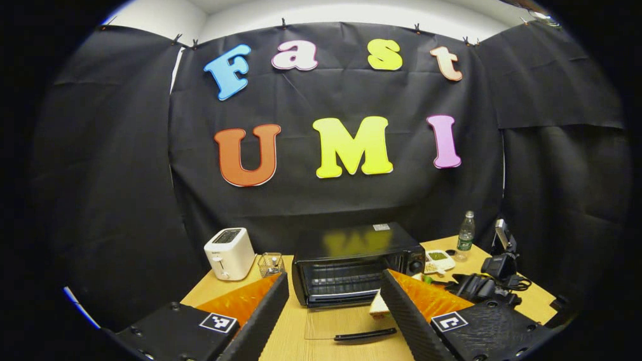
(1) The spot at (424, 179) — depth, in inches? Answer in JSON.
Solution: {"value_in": 31.5}
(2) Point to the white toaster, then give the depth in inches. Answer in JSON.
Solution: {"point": [229, 253], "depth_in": 21.6}
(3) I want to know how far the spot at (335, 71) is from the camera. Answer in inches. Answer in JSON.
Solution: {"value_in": 31.5}
